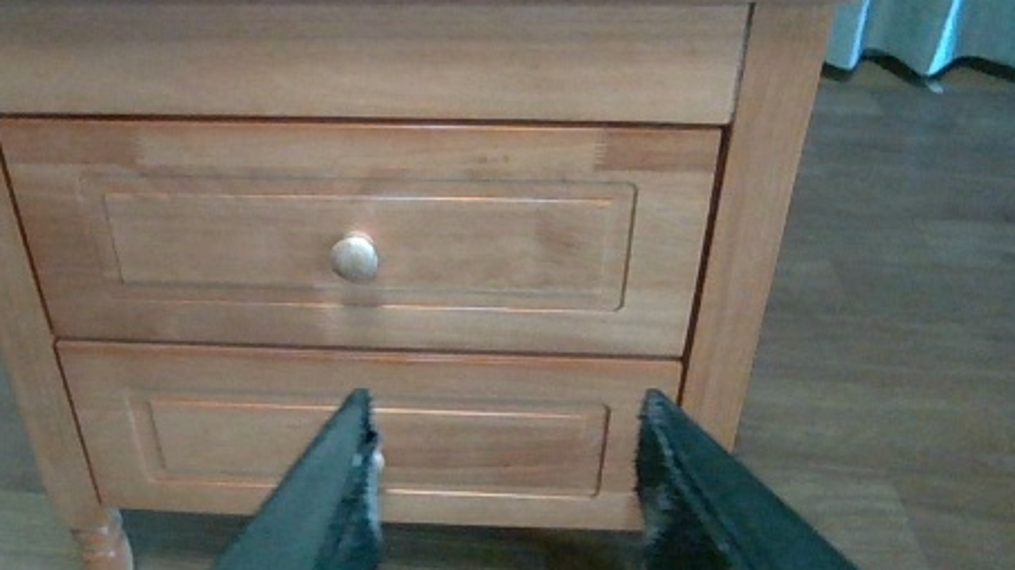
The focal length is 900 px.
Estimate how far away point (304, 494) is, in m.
0.079
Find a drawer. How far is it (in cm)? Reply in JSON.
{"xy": [171, 232], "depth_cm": 48.7}
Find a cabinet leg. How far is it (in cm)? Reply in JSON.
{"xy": [106, 553], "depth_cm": 64.4}
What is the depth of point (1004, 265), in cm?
102.1
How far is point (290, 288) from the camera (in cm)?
50.1
